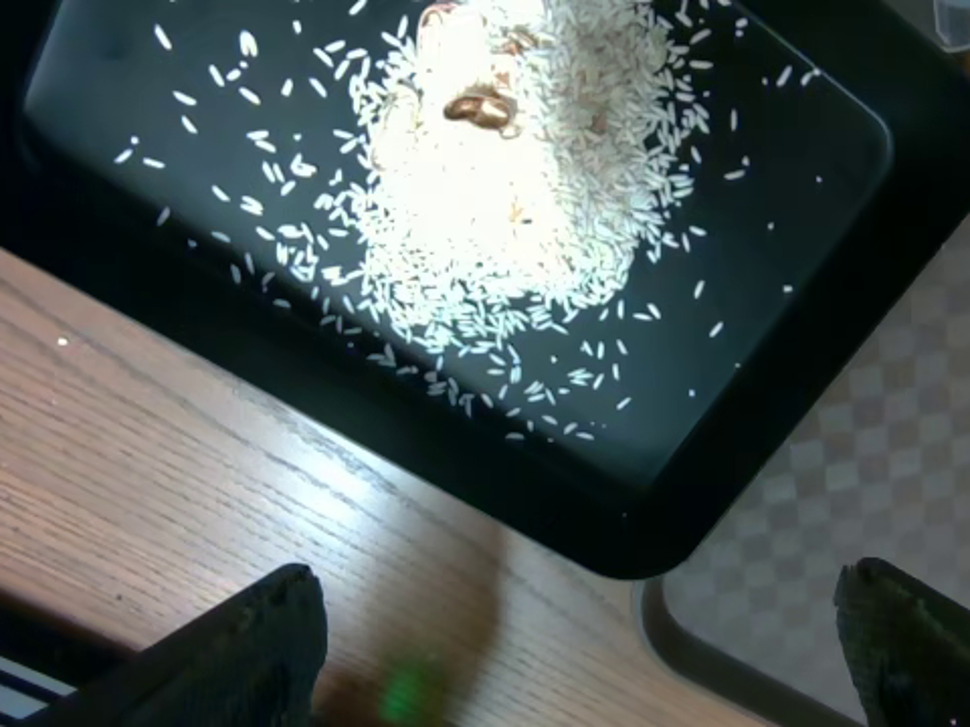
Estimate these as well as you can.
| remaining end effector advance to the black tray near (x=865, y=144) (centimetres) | 15.8 |
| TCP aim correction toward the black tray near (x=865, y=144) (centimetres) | 9.7 to the right, 4.2 up |
